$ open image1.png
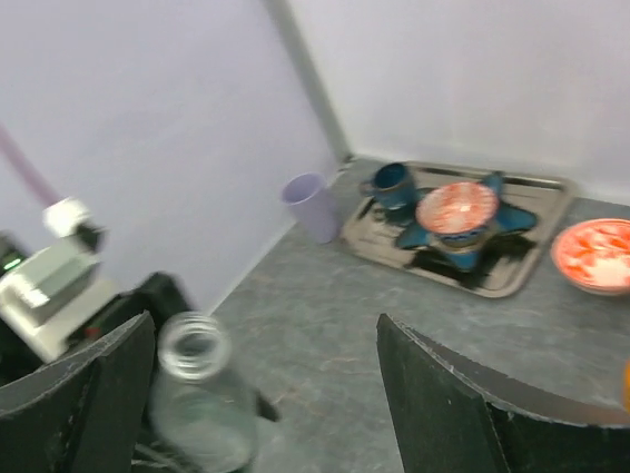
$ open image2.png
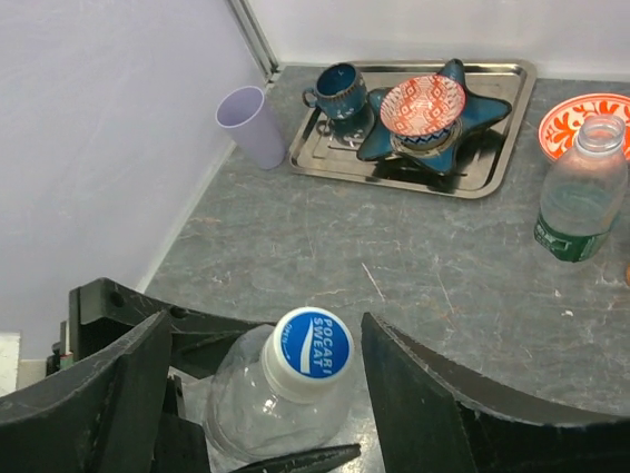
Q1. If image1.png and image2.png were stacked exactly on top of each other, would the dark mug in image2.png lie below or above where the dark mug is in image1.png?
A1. above

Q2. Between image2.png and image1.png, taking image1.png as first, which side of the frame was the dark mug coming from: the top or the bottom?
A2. the bottom

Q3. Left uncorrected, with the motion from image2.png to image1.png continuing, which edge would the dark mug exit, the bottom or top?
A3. bottom

